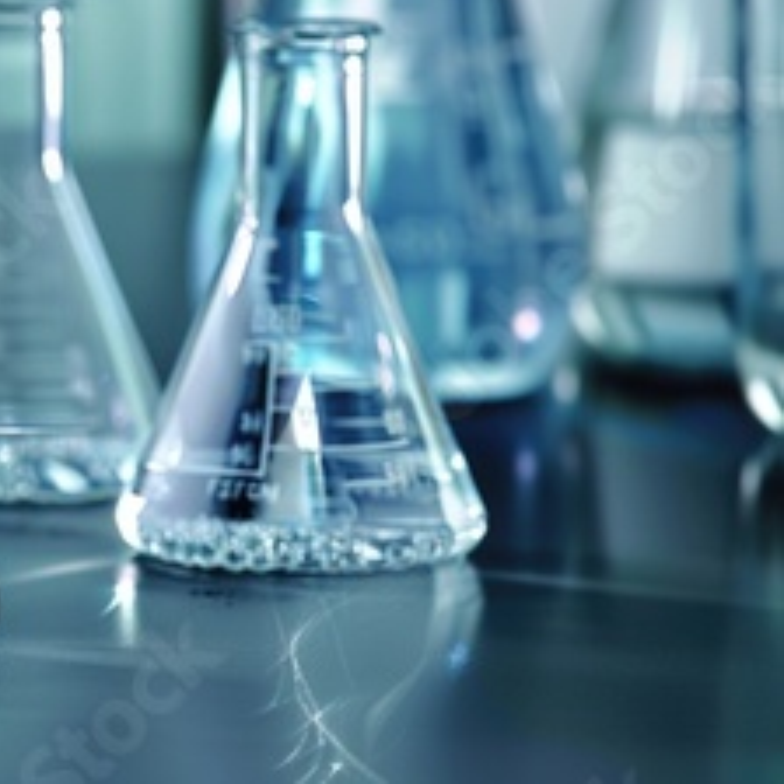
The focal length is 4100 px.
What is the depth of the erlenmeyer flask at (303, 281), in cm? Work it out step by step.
Edges: (306, 20), (306, 573)
Actual size ≈ 13.2 cm
Size in the image = 573 - 20 = 553 px
Distance from the camera = focal length × actual size / size in the image = 4100 × 13.2 / 553 = 97.9 cm
